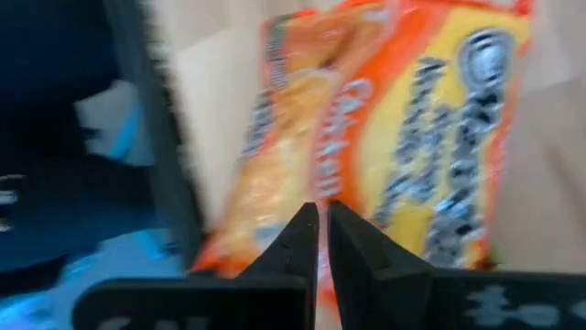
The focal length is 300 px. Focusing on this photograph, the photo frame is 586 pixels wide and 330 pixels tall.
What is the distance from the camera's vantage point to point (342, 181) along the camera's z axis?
11.0cm

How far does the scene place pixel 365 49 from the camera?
11.1 centimetres

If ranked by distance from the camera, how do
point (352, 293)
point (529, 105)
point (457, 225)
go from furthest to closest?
point (529, 105)
point (457, 225)
point (352, 293)

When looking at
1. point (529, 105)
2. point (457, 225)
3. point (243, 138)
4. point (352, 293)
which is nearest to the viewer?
point (352, 293)

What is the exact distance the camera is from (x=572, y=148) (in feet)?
0.39

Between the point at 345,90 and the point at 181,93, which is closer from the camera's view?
the point at 345,90

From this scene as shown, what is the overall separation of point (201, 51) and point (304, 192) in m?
0.12

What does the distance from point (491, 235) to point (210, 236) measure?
0.477 feet

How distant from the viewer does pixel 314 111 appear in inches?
4.52

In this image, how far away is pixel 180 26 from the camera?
7.22 inches

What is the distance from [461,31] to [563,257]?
101 mm

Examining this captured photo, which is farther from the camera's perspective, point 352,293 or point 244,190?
point 244,190

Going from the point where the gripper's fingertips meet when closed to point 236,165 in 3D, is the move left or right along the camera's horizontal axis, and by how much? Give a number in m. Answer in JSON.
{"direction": "left", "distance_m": 0.043}

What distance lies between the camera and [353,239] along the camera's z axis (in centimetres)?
7.3

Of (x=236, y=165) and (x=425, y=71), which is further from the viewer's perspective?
(x=236, y=165)

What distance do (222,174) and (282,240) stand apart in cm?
10.9

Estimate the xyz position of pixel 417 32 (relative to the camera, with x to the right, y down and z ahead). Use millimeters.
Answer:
(45, -48, 107)

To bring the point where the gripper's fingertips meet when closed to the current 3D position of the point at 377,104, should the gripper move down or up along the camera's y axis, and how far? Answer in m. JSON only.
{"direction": "up", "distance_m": 0.040}

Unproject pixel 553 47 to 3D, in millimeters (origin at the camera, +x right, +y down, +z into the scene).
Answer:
(107, -48, 120)

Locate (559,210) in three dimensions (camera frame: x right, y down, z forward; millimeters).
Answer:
(110, 19, 121)

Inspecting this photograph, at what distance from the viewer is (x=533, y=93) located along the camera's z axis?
12.3 centimetres

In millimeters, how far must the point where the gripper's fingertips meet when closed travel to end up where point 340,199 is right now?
9

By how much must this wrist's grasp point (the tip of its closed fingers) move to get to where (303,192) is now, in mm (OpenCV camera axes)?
(-6, -7, 6)

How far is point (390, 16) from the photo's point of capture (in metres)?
0.11

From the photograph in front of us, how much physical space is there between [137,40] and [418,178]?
0.19 meters

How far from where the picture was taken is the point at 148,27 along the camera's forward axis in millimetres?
190

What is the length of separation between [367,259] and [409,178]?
0.05m
